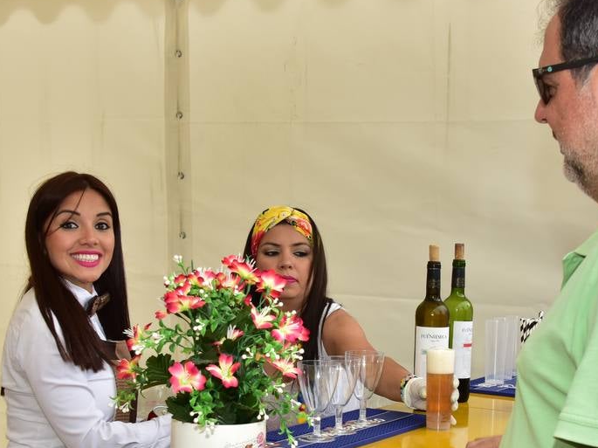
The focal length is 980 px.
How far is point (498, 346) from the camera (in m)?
3.342
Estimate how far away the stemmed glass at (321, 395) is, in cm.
216.2
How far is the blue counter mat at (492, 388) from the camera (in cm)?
314.3
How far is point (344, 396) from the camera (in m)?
2.162
